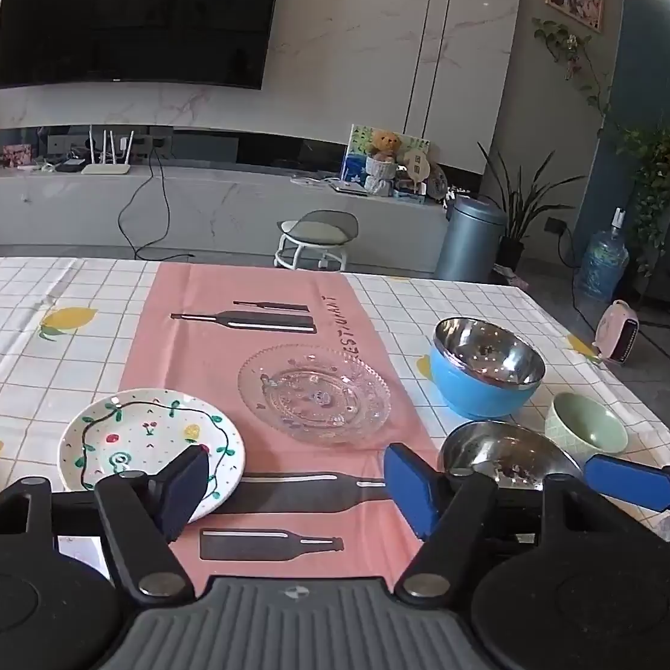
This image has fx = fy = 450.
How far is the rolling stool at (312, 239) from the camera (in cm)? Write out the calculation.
Physical size ≈ 25.5 cm
Endpoints: (280, 238), (350, 241)
Size in pixels = √((350 − 280)² + (241 − 238)²) = 70 px
Distance = focal length × physical size / size in pixels = 450 × 25.5 / 70 = 163.9 cm
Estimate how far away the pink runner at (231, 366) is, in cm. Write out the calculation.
Physical size ≈ 29.9 cm
Endpoints: (129, 355), (403, 386)
Size in pixels = √((403 − 129)² + (386 − 355)²) = 276 px
Distance = focal length × physical size / size in pixels = 450 × 29.9 / 276 = 48.8 cm
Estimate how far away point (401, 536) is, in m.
0.316
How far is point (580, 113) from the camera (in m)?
1.897
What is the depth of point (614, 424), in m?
0.390
